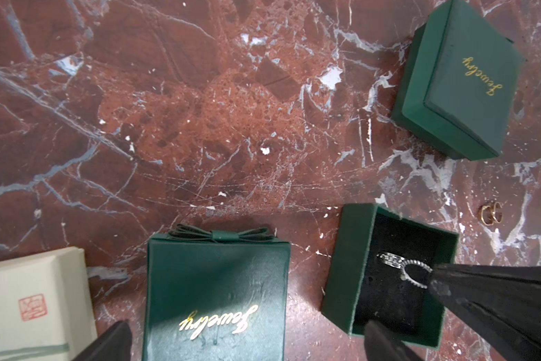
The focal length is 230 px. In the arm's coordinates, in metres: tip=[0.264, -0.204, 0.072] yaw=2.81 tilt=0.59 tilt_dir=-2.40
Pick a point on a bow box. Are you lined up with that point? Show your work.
Bow box: at (217, 275)
Spot straight below the gripper: (228, 299)
Gap right in the image ≈ -0.006 m
Gap up in the image ≈ 0.014 m
Image right, in the arm's axes = (cos(yaw), sin(yaw)) = (cos(2.81), sin(2.81)) = (-0.946, 0.326)
Image up, in the arm's axes = (-sin(yaw), cos(yaw)) = (-0.326, -0.946)
Move = gap right × image right + gap up × image up = -0.006 × (-0.946, 0.326) + 0.014 × (-0.326, -0.946) = (0.001, -0.015) m
New position = tip + move = (0.264, -0.204) + (0.001, -0.015) = (0.265, -0.219) m
Distance to move = √(0.001² + (-0.015)²) = 0.015 m
Lined up (within 0.02 m)? 0.015 < 0.02, so yes
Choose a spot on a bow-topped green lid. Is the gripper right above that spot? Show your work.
Bow-topped green lid: at (185, 233)
Spot straight below the gripper: (228, 299)
Gap right in the image ≈ -0.023 m
Gap up in the image ≈ 0.036 m
Image right, in the arm's axes = (cos(yaw), sin(yaw)) = (cos(2.81), sin(2.81)) = (-0.946, 0.326)
Image up, in the arm's axes = (-sin(yaw), cos(yaw)) = (-0.326, -0.946)
Move = gap right × image right + gap up × image up = -0.023 × (-0.946, 0.326) + 0.036 × (-0.326, -0.946) = (0.010, -0.042) m
New position = tip + move = (0.264, -0.204) + (0.010, -0.042) = (0.274, -0.246) m
Distance to move = √(0.010² + (-0.042)²) = 0.043 m
Lined up (within 0.02 m)? 0.043 ≥ 0.02, so no
